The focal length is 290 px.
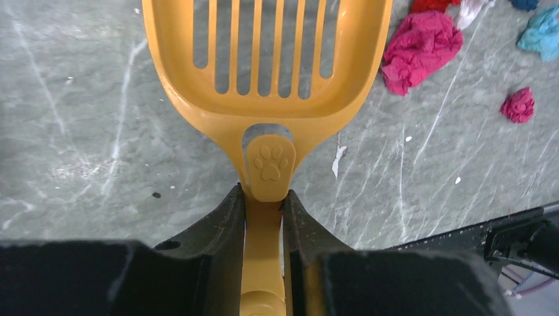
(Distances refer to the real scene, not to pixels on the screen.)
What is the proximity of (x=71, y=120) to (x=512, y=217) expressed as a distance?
0.540 meters

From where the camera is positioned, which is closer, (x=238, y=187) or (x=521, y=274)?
(x=238, y=187)

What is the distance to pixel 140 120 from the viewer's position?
20.3 cm

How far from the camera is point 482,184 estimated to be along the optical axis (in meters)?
0.363

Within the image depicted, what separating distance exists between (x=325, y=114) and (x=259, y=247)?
7.2cm

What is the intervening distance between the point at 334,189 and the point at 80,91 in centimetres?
22.3

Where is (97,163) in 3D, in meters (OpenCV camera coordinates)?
(-0.129, 0.003, 0.202)

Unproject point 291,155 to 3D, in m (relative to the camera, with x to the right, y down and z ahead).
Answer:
(0.005, -0.002, 0.125)

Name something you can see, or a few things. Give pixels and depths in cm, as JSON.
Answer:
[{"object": "scoop", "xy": [267, 59], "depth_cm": 18.1}]

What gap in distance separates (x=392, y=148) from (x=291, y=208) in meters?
0.212

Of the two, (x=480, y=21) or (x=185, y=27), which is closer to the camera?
(x=185, y=27)

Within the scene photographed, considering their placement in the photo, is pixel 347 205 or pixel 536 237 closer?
pixel 347 205

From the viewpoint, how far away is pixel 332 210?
0.290 metres

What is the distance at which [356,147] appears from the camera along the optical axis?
27.6cm

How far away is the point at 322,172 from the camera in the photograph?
0.271 m

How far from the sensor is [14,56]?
0.169 m

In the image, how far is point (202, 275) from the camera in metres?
0.065

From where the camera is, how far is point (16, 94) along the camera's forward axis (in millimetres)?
174
